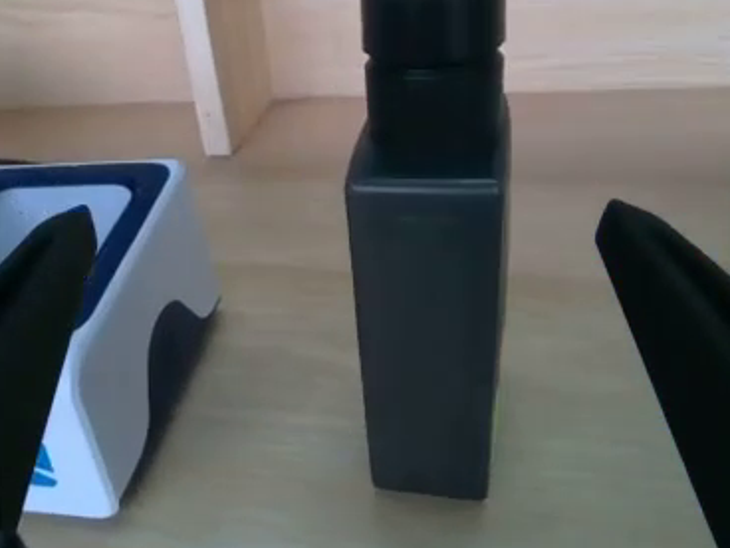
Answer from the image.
The camera depth at the surface at <657, 342> is 108 mm.
Checking the surface at <540, 273> against the surface at <433, 316>, the one with less depth is the surface at <433, 316>.
Weighing the surface at <266, 366> against the dark square-sided bottle at <429, 233> for camera distance, the nearer is the dark square-sided bottle at <429, 233>.
Of the surface at <227, 338> and the surface at <433, 6>, the one in front from the camera's view is the surface at <433, 6>.
The surface at <617, 511> is at a depth of 205 mm.
The segment joining the surface at <433, 6> and the dark square-sided bottle at <429, 233> has a length of 47 mm.
